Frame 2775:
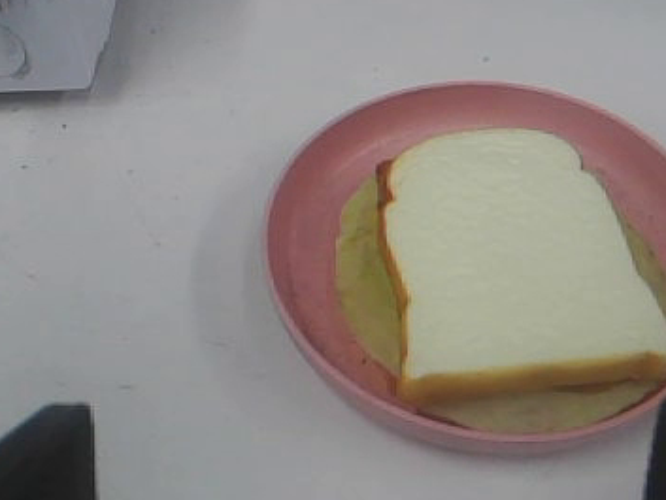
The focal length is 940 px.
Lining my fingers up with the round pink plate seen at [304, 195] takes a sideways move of 1.0in to the left.
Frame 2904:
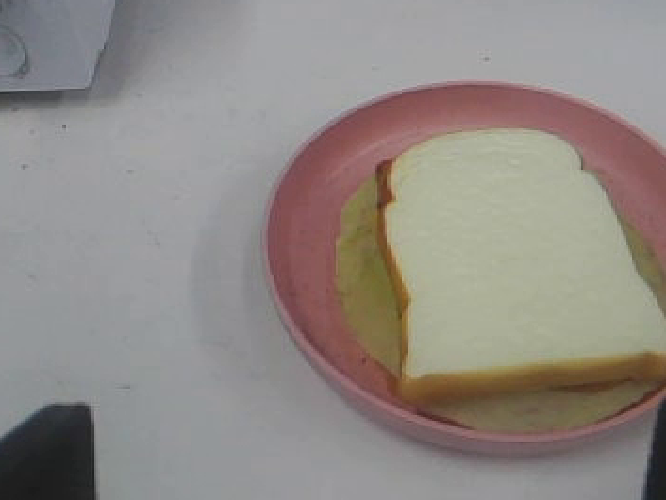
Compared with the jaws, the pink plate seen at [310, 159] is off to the left.
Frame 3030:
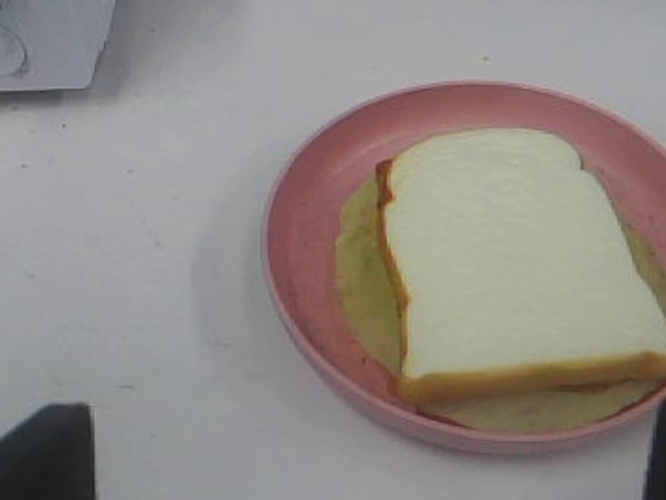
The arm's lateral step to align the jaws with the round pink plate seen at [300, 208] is 1.1in to the left.
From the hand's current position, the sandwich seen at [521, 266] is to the right.
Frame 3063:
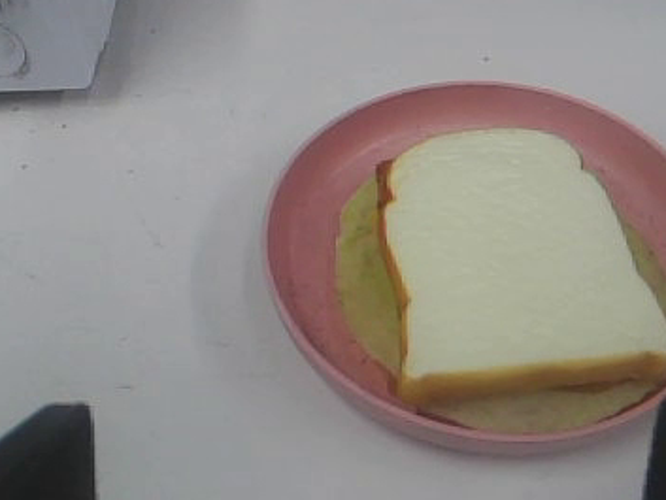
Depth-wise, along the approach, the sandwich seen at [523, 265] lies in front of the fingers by 10.0in.
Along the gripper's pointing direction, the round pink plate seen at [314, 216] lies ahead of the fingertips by 12.7in.
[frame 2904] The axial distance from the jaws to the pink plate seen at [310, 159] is 13.4in.
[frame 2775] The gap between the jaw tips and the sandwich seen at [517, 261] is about 10.9in.
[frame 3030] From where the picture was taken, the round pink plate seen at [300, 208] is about 17.7in away.
